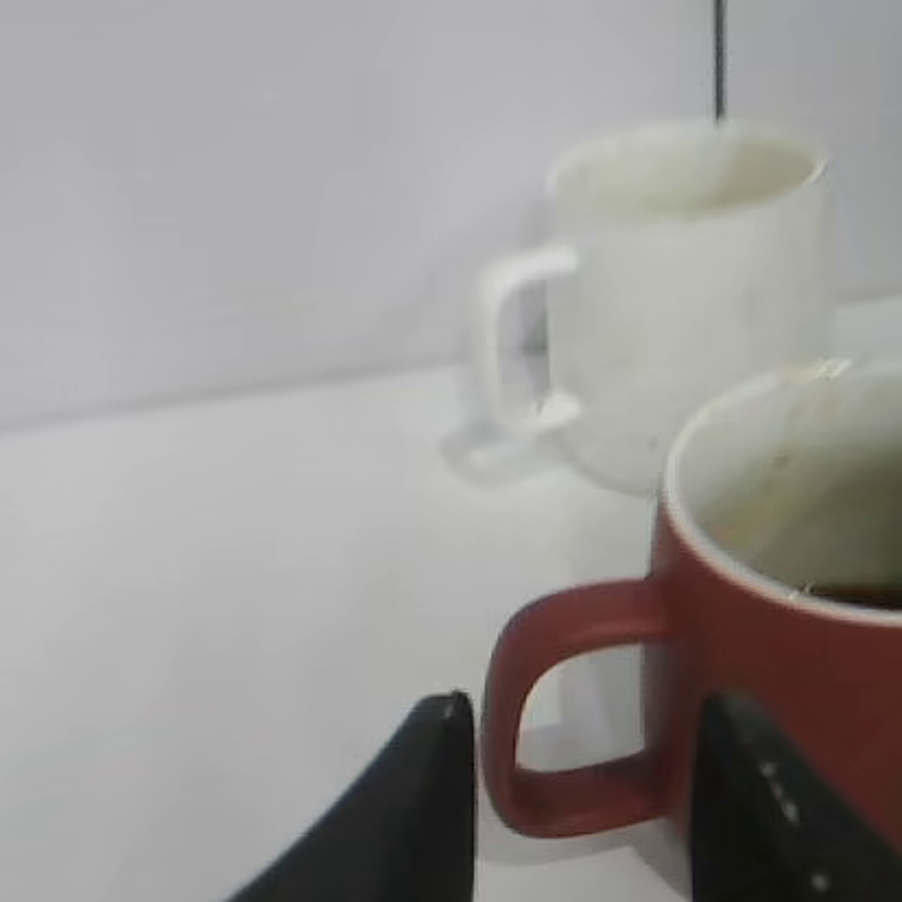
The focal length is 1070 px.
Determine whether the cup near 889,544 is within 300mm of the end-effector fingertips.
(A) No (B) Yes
B
